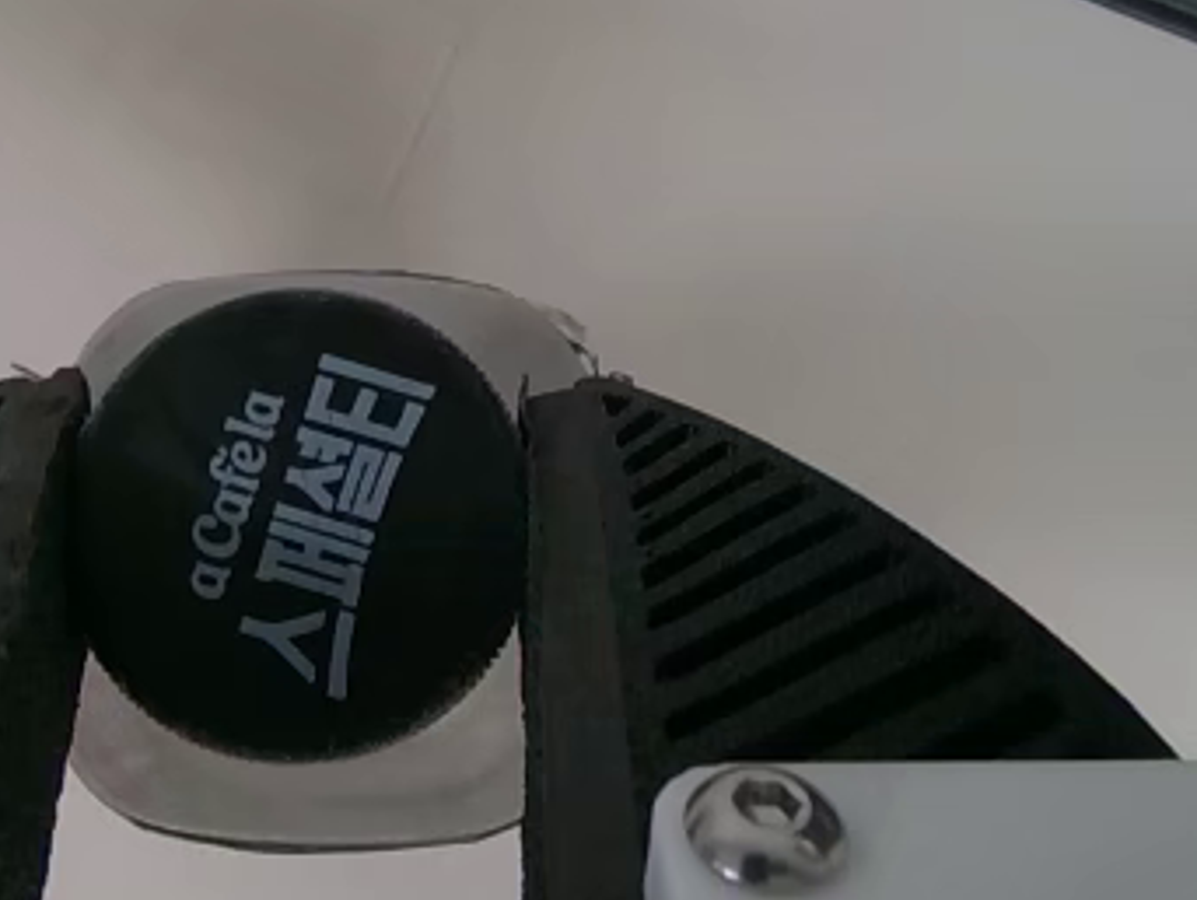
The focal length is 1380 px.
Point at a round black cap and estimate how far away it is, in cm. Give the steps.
Position in the image: (299, 551)
Edge pixels: (297, 292), (297, 758)
Span in pixels = 758 - 292 = 466 px
Actual span: about 3.7 cm
Distance from the camera = focal length * actual span / span in pixels = 1380 * 3.7 / 466 = 11.0 cm
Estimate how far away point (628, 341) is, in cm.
31.2
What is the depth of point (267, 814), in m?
0.14
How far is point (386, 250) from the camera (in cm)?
31.8
